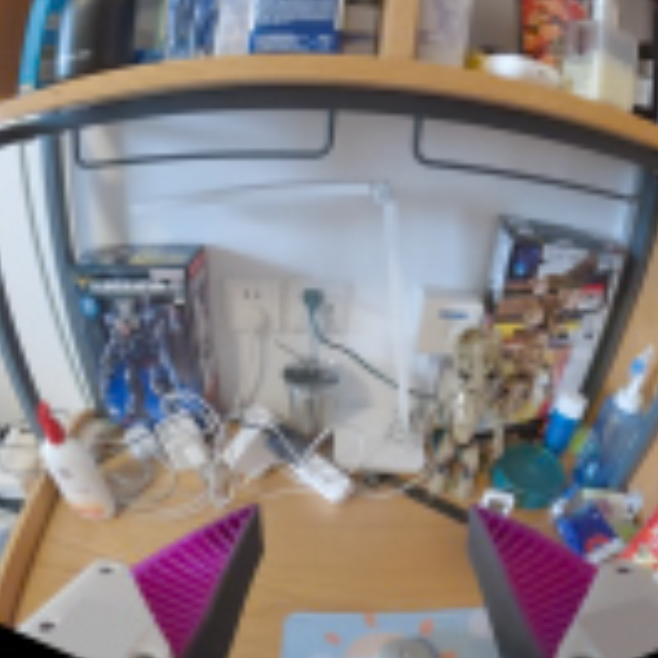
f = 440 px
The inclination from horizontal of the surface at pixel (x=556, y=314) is 90 degrees.
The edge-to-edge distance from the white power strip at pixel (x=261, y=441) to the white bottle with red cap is 0.174 m.
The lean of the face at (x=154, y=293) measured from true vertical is 1 degree.
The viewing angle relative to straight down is 59 degrees.
